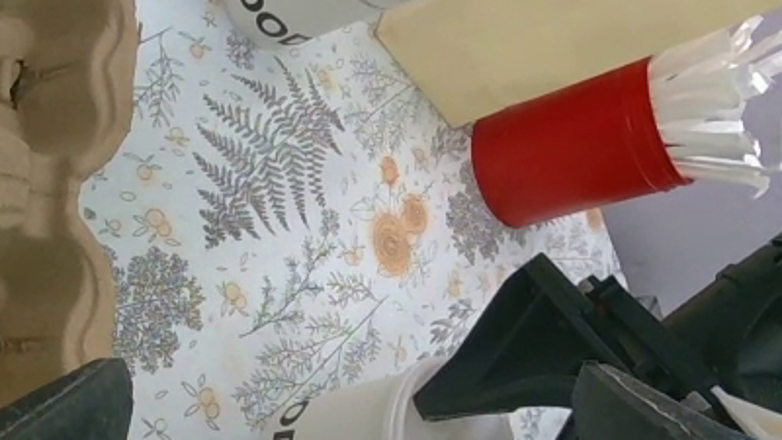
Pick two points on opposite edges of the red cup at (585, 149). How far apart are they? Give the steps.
True span ~ 15.0 cm
Edge pixels: (479, 186), (656, 125)
Span in pixels = sqrt((656 - 479)**2 + (186 - 125)**2) = 187 px
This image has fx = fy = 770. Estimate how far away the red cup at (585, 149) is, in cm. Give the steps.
Depth = focal length * true span / span in pixels = 770 * 15.0 / 187 = 61.8 cm
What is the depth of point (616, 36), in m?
0.518
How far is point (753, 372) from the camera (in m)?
0.278
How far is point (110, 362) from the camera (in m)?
0.143
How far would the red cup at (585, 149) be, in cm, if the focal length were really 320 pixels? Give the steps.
Depth = focal length * true span / span in pixels = 320 * 15.0 / 187 = 25.7 cm
